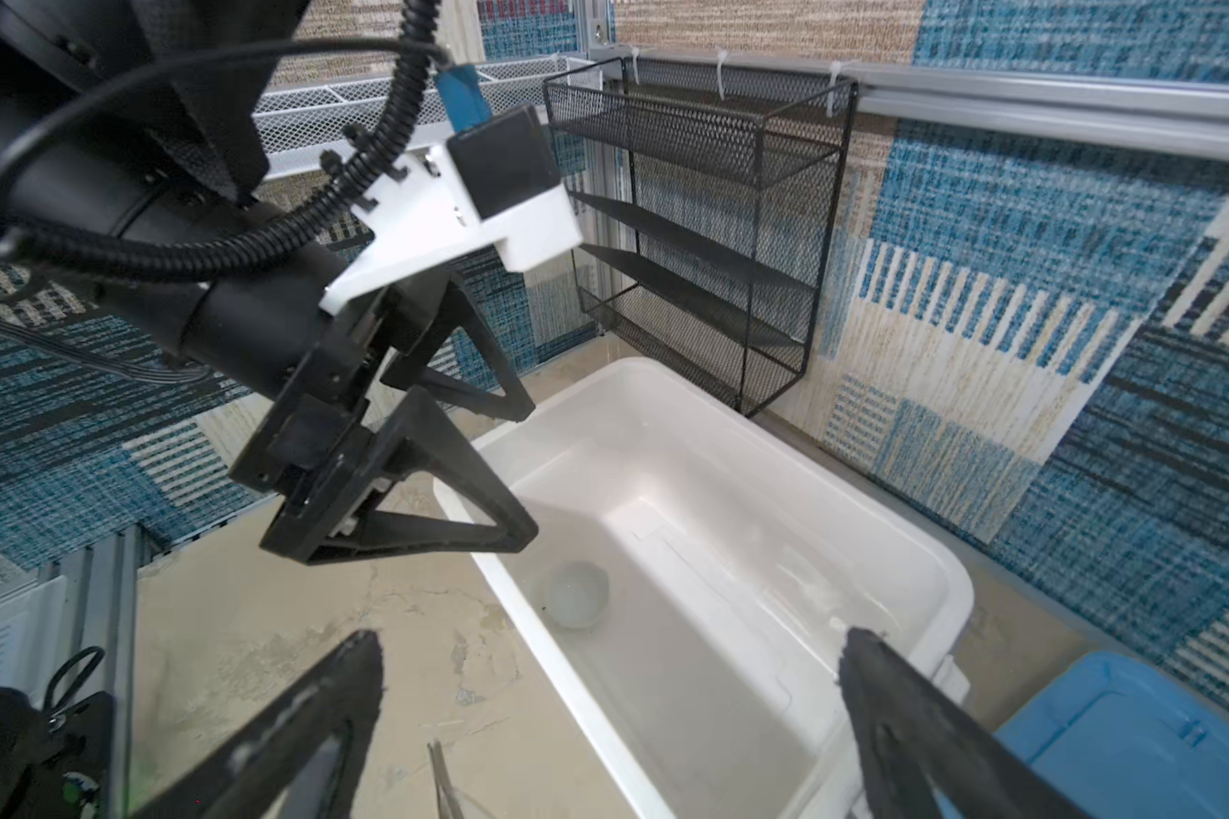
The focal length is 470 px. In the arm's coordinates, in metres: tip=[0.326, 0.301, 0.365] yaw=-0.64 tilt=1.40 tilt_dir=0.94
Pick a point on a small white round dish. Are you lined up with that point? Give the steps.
Small white round dish: pixel (576, 594)
Going straight down, the gripper lands: below the image
Offset right in the image ≈ -0.048 m
Offset up in the image ≈ 0.225 m
Image right, in the arm's axes = (cos(yaw), sin(yaw)) = (cos(-0.64), sin(-0.64)) = (0.802, -0.597)
Image up, in the arm's axes = (-sin(yaw), cos(yaw)) = (0.597, 0.802)
Move = offset right · image right + offset up · image up = -0.048 · (0.802, -0.597) + 0.225 · (0.597, 0.802) = (0.096, 0.209) m
New position = tip + move = (0.326, 0.301) + (0.096, 0.209) = (0.422, 0.510) m
Distance to move = √(0.096² + 0.209²) = 0.230 m
Lined up (within 0.02 m)? 0.230 ≥ 0.02, so no
